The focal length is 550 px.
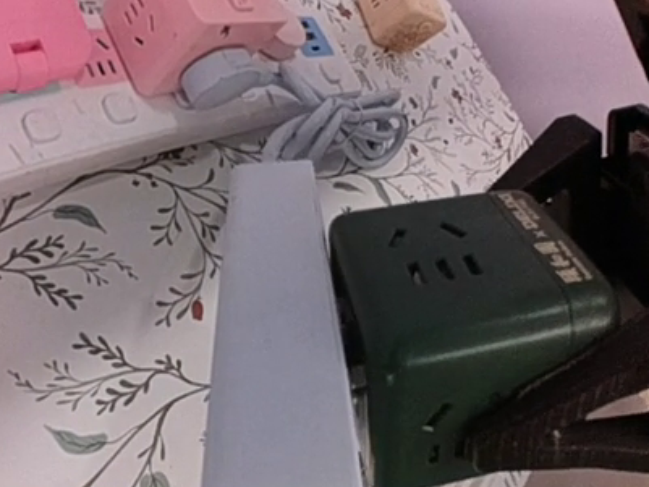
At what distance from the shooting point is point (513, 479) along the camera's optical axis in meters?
0.406

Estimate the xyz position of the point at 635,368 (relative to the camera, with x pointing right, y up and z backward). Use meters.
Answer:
(0.064, -0.024, -0.099)

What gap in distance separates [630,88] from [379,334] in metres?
0.697

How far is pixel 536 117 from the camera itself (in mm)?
719

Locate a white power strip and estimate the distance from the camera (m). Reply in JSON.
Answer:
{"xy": [44, 130], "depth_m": 0.211}

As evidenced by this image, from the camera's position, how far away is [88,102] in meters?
0.231

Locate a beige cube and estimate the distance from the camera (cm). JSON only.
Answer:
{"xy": [398, 8], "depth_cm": 45.6}

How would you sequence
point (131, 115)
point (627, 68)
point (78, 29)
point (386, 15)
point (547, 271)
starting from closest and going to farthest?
1. point (547, 271)
2. point (78, 29)
3. point (131, 115)
4. point (386, 15)
5. point (627, 68)

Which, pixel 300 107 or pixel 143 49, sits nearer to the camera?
pixel 143 49

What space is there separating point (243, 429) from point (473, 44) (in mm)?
671

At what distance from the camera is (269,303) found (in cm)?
11.8

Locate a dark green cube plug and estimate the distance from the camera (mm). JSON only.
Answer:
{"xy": [463, 342], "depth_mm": 102}

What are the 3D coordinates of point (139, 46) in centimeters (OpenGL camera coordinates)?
(-8.5, 9.4, -23.8)

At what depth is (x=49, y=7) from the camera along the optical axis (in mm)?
212

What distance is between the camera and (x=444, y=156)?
1.623ft

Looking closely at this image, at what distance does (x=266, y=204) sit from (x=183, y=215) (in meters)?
0.144

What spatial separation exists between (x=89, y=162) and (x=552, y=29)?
63.9 centimetres

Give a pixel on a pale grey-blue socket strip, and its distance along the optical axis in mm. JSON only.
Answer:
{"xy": [277, 423], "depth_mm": 92}

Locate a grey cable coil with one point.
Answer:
(334, 130)

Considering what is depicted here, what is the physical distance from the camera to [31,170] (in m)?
0.204

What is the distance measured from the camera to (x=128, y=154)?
9.90 inches

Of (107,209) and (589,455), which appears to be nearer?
(589,455)
